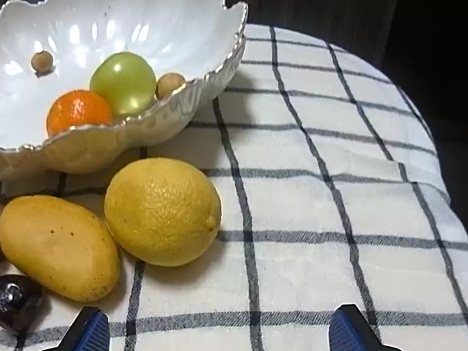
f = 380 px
**Question:** Which object is smaller, the lemon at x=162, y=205 or the dark cherry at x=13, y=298, in terms of real physical size?
**Answer:** The dark cherry.

**Question:** On the screen, which way vertically is the lemon from the dark cherry? Up or down?
**Answer:** Up.

**Question:** If the robot picked up the lemon, would it need to carry it left or right to reach the dark cherry?
**Answer:** Left.

